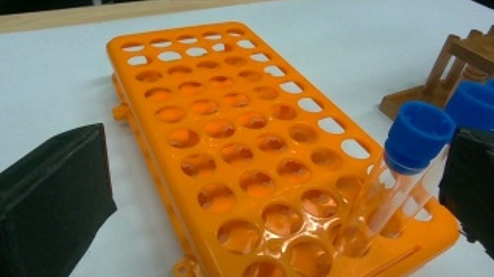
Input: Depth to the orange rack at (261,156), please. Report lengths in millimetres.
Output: 186 millimetres
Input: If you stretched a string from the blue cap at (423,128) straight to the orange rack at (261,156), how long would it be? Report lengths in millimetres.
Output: 97 millimetres
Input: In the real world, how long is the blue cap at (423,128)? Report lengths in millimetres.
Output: 23 millimetres
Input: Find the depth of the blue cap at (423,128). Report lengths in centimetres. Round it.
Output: 10 centimetres
